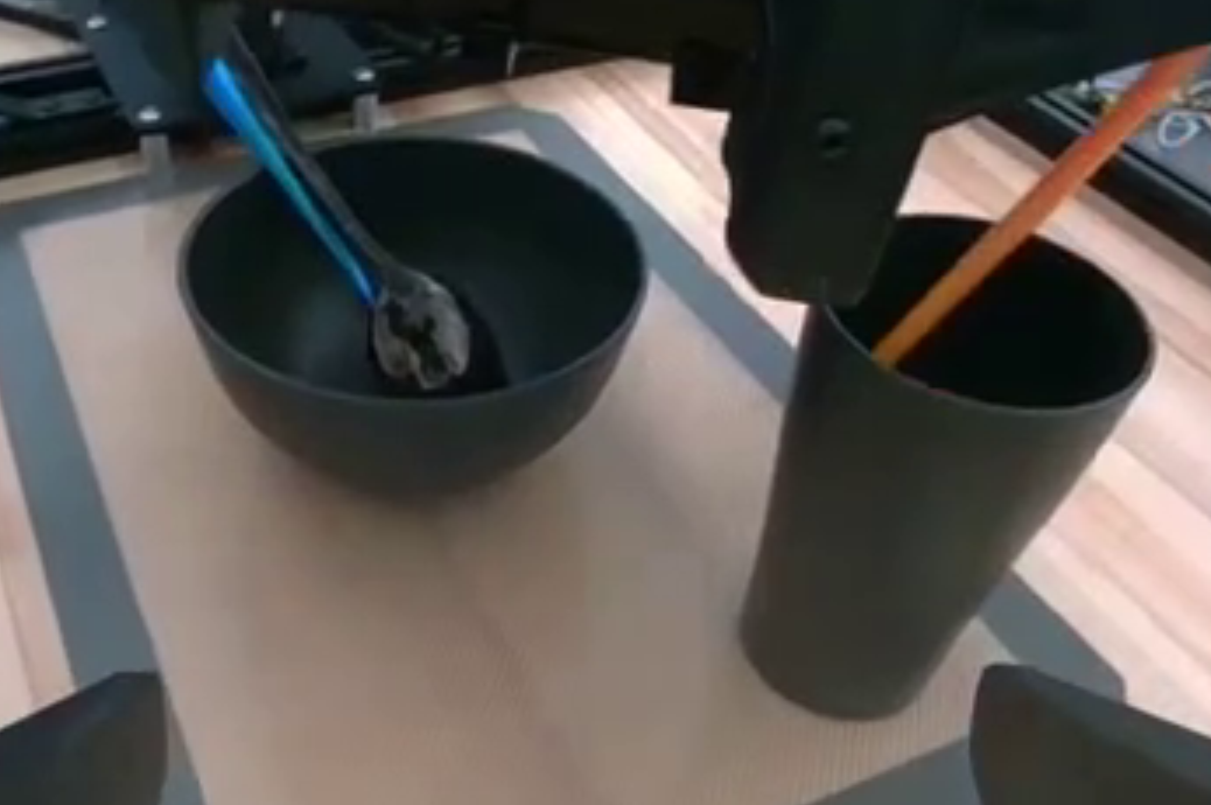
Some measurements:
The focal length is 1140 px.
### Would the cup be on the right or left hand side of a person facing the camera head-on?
left

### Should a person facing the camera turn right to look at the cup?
no

